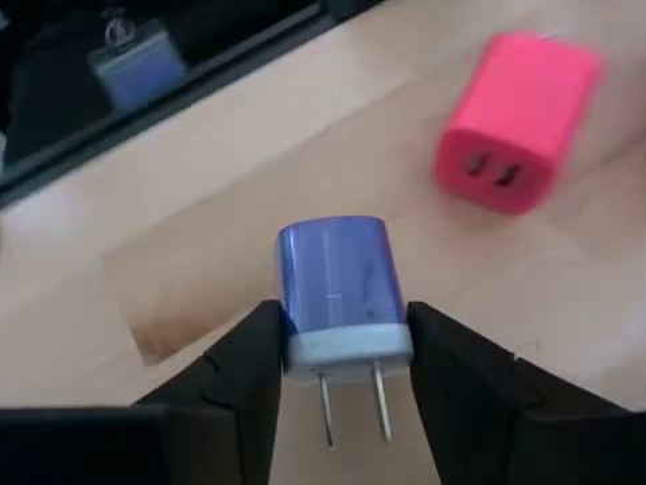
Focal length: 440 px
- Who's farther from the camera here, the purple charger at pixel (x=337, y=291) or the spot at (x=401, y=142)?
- The spot at (x=401, y=142).
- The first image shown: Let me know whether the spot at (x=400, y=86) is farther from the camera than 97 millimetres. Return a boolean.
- True
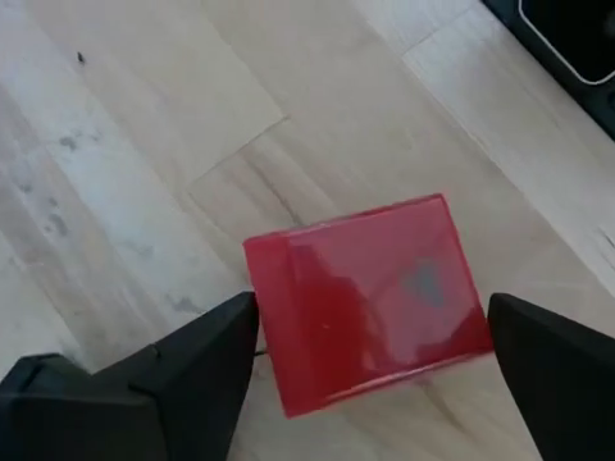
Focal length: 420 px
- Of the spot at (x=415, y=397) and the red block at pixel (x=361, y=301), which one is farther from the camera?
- The spot at (x=415, y=397).
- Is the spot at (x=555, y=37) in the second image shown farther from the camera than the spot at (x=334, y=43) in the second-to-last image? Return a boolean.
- False
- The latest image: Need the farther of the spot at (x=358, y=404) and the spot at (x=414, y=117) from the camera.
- The spot at (x=414, y=117).
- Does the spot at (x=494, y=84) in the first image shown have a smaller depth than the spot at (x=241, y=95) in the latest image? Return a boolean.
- True
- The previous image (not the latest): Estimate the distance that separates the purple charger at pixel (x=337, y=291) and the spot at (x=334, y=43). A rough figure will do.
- 132 millimetres.
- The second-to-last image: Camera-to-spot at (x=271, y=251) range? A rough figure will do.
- 144 millimetres.
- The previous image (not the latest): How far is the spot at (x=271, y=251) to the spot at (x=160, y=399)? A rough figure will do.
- 86 millimetres.
